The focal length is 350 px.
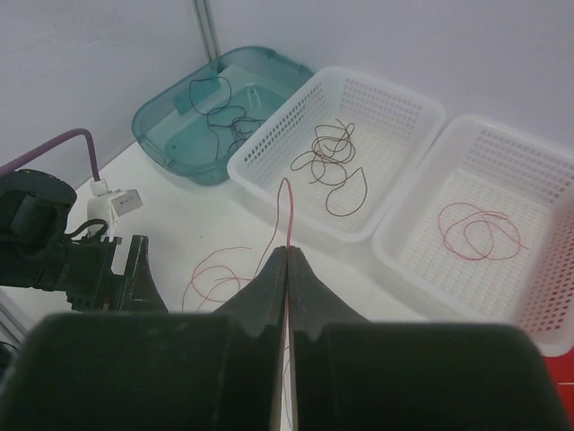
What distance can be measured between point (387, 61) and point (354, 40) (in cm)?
7.4

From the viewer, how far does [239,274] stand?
0.59 meters

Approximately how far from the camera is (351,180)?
2.218 feet

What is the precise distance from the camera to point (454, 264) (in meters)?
0.57

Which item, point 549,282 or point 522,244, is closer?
point 549,282

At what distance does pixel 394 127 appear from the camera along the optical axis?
71.5cm

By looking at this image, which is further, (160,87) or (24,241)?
(160,87)

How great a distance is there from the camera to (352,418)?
0.03 metres

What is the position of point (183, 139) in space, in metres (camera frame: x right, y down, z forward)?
(-0.230, -0.177, 0.769)

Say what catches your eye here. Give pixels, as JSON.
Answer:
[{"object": "strand", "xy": [291, 212]}]

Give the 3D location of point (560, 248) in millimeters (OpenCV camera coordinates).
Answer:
(426, 44, 541)

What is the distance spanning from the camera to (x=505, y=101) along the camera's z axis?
58.0cm

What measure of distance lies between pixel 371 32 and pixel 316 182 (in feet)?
0.95

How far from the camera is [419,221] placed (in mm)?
619

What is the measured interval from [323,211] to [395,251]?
0.481 feet

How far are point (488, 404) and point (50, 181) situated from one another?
0.41 meters

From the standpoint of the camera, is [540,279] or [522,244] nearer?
[540,279]

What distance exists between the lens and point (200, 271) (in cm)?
59.4
